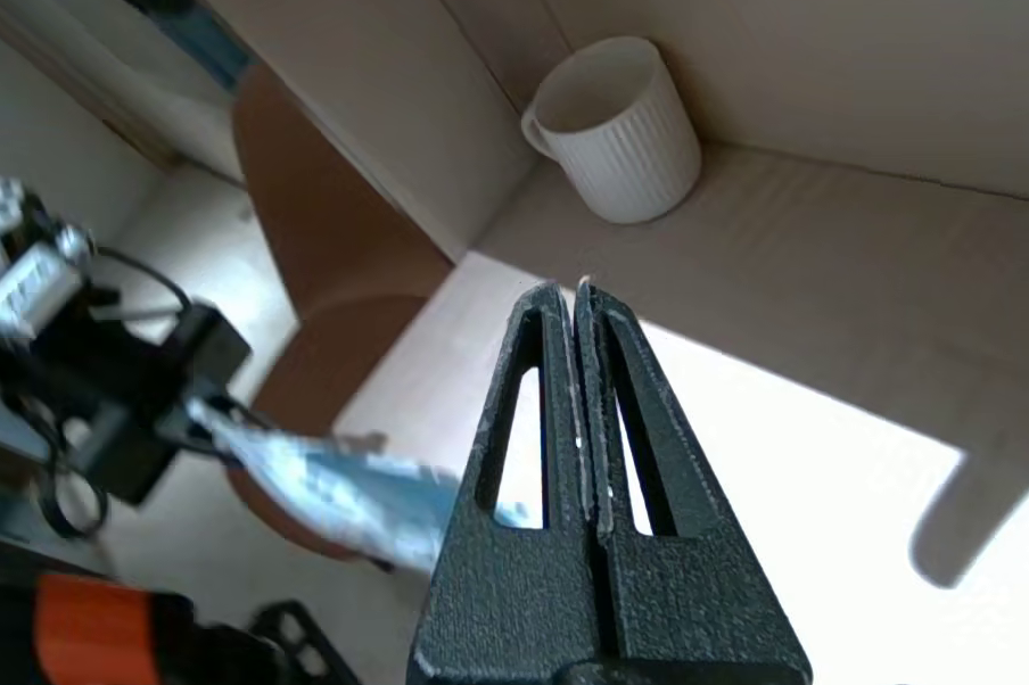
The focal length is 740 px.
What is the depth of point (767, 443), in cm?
40.7
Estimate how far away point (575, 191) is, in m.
0.600
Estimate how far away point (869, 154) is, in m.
0.467
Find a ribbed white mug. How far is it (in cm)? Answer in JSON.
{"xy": [617, 134], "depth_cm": 47.5}
